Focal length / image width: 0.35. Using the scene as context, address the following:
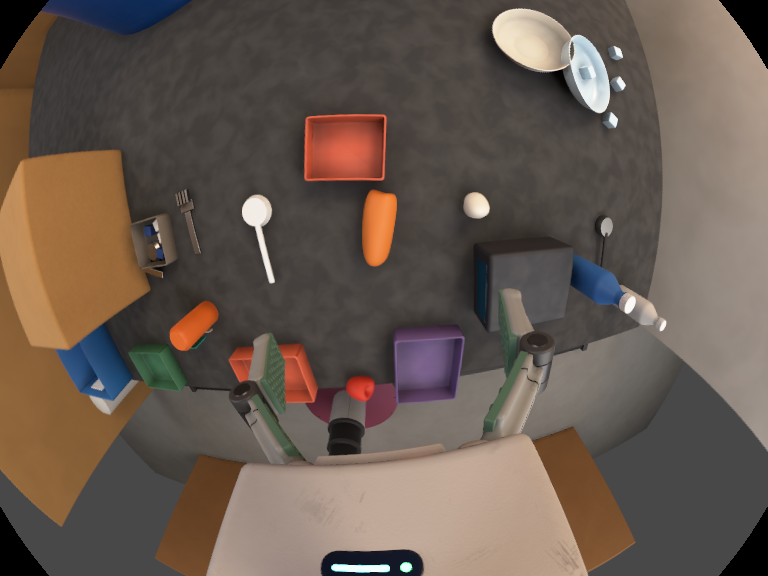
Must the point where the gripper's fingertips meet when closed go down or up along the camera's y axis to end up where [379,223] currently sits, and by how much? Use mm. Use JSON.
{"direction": "up", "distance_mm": 127}

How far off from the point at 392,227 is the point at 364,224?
46 millimetres

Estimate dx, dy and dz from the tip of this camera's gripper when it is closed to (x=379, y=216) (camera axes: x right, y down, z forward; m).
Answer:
(-0.008, -0.138, 0.254)

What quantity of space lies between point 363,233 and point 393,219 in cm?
5.5

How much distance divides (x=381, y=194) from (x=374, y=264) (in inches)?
4.60

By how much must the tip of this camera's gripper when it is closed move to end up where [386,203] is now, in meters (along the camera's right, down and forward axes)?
(0.003, -0.158, 0.249)

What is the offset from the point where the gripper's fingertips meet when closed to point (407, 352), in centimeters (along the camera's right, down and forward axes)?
(5.0, 11.5, 40.8)

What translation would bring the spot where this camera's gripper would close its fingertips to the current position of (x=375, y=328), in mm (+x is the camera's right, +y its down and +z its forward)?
(-18, 59, 389)

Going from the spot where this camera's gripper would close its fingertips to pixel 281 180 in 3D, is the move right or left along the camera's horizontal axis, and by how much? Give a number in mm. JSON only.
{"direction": "left", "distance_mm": 185}

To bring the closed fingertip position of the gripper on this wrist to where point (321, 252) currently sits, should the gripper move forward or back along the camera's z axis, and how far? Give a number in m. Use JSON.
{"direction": "forward", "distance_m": 0.326}

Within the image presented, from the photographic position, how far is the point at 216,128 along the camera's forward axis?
0.378 m

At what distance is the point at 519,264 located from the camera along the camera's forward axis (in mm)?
401

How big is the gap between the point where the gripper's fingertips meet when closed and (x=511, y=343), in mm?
75

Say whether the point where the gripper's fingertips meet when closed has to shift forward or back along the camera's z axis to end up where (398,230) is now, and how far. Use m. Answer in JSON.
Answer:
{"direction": "forward", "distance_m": 0.312}

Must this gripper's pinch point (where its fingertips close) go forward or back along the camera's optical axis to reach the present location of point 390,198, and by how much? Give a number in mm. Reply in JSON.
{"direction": "forward", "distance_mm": 251}

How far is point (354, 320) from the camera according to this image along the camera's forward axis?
538 mm

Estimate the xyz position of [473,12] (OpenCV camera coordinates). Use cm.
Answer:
(17.3, -53.1, 29.3)

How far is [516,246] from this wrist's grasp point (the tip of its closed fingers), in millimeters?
365

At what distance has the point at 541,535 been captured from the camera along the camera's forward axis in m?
0.027

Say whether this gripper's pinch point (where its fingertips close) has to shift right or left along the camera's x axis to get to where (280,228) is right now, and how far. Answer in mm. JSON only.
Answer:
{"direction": "left", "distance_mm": 194}
